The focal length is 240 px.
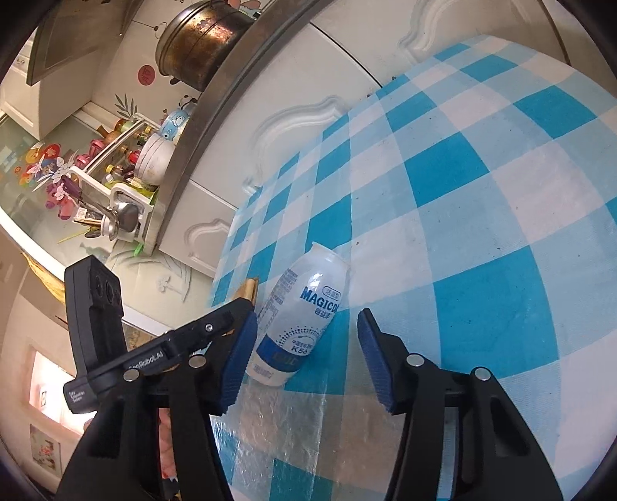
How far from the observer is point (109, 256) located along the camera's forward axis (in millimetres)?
662

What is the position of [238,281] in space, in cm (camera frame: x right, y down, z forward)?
(-9.9, 3.7, 31.8)

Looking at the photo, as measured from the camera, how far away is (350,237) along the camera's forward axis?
18.5cm

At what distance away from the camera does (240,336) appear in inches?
3.72

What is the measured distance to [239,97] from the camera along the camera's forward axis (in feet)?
1.067

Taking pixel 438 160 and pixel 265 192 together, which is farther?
pixel 265 192

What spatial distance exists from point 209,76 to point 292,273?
0.569 m

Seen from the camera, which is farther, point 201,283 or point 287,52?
point 201,283

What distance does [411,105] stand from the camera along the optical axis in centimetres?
20.6

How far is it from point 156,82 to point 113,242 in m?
0.709

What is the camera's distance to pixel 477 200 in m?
0.110

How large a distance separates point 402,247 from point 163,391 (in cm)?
14.6

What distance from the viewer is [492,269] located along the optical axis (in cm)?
9.0

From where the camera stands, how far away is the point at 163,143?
1.548ft

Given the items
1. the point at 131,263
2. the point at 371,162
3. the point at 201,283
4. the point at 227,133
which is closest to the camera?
the point at 371,162

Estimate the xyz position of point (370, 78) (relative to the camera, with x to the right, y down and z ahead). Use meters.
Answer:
(0.093, -0.274, 0.284)

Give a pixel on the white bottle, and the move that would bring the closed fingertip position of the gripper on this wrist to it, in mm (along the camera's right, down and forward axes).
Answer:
(301, 323), offset (-6, 4, 7)

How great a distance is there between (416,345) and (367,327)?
0.029m
